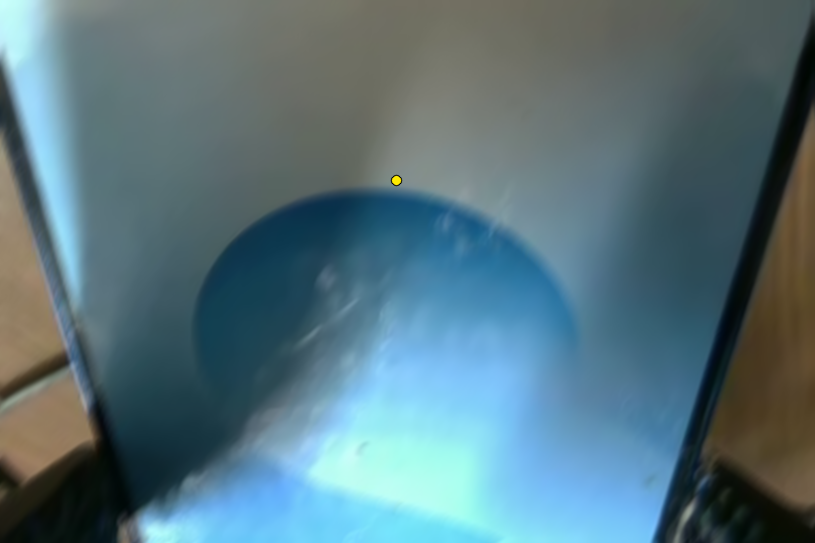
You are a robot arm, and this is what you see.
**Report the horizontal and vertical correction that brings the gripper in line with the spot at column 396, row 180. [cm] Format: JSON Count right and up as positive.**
{"right_cm": 0.1, "up_cm": 4.9}

